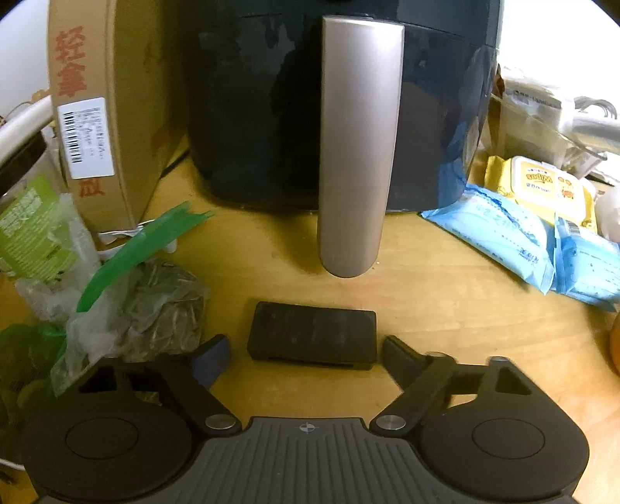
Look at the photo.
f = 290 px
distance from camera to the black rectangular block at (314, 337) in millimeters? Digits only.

152

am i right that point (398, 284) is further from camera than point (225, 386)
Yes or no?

Yes

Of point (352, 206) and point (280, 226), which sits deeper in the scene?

point (280, 226)

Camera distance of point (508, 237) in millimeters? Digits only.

196

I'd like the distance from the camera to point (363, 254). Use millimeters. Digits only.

149

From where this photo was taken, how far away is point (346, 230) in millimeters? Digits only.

139

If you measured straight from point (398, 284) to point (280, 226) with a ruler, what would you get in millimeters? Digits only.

100

